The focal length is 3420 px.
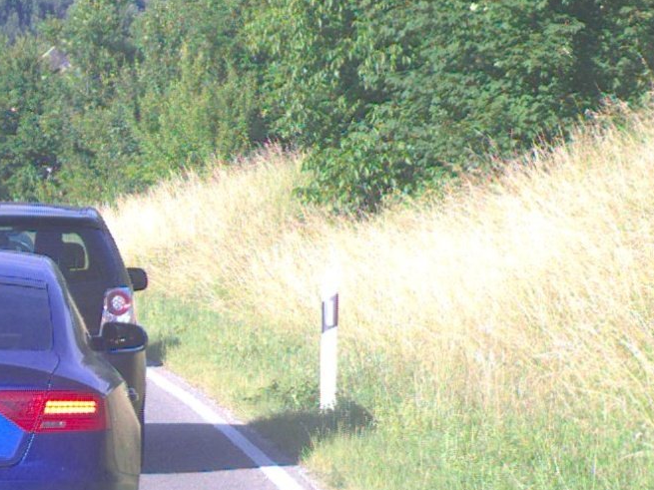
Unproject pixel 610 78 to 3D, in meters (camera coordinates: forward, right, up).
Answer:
(46.99, 3.87, 2.27)

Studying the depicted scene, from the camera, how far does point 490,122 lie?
45706mm

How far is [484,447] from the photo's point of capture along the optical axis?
1865 centimetres

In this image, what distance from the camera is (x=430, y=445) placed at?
1953cm

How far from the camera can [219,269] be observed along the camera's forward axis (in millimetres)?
49811

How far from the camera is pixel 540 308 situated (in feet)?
91.9

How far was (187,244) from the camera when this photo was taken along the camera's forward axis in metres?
53.0

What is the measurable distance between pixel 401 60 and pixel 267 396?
84.1ft

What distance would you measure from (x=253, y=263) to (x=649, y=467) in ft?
96.4

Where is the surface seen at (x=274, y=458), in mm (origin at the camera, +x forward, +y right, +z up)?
(21569, -331, -1336)

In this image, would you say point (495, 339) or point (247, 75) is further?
point (247, 75)

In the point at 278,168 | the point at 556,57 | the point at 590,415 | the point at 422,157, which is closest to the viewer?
the point at 590,415

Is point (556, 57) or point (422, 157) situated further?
point (422, 157)

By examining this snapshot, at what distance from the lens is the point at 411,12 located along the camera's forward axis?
4737cm

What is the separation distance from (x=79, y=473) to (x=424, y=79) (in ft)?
115

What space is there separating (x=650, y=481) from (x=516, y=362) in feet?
20.7

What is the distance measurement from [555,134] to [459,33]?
2.49m

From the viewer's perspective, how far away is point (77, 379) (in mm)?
11798

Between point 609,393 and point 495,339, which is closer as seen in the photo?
point 609,393

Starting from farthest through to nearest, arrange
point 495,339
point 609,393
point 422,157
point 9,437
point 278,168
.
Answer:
point 278,168
point 422,157
point 495,339
point 609,393
point 9,437

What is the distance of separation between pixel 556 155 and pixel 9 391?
34715 mm

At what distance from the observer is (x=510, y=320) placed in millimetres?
26262

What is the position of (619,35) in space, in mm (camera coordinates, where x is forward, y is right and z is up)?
(46744, 3983, 2838)
